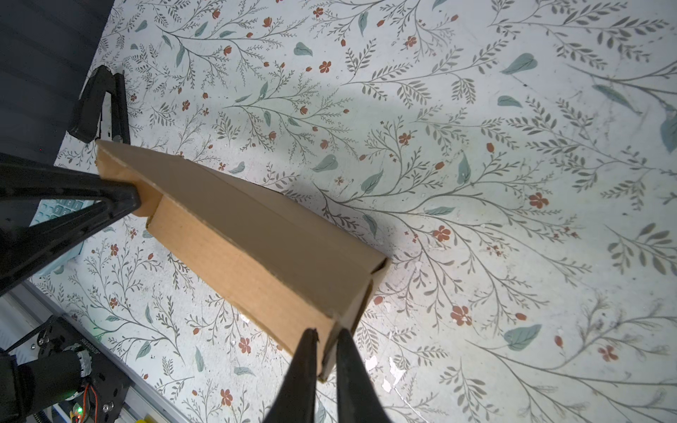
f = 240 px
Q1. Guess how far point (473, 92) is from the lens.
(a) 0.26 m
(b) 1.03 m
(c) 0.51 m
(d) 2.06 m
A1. a

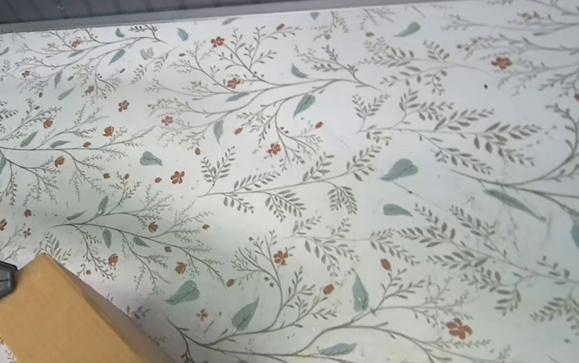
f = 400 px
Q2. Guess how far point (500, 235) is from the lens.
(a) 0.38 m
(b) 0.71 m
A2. a

